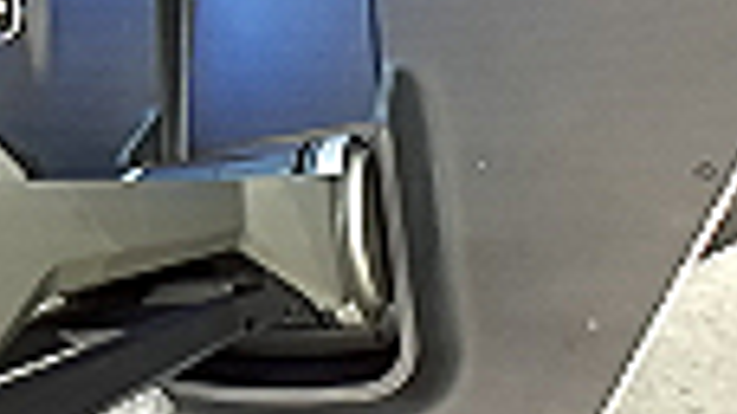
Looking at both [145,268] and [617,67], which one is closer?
[145,268]

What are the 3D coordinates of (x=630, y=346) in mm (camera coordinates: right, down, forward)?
(148, 80, 360)

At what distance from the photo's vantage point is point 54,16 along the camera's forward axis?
0.520 meters

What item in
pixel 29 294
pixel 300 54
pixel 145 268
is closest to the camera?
pixel 29 294

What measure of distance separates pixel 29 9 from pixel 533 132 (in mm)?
473

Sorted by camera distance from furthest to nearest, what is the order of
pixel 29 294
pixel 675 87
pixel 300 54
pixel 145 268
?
pixel 300 54 → pixel 675 87 → pixel 145 268 → pixel 29 294

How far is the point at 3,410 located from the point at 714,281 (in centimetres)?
66.8

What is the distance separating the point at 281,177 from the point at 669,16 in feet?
0.853

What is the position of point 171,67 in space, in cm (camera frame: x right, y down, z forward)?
(-17.3, -12.3, 49.4)

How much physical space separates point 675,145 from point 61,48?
0.503 meters

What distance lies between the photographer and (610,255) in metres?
0.368

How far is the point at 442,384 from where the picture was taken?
37.5 centimetres

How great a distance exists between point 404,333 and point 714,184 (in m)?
0.196

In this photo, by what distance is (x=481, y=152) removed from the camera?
1.276ft

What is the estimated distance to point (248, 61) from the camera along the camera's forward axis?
493 millimetres

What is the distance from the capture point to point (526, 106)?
0.387 m

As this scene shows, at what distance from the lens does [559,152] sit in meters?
0.380

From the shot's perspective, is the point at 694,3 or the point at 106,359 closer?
the point at 106,359

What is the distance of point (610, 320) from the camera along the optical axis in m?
0.363

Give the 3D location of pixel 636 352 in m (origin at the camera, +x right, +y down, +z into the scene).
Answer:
(0.152, 0.083, 0.360)

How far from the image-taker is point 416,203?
0.384m

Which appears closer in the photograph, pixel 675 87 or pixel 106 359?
pixel 106 359

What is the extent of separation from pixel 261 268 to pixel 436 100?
182 millimetres
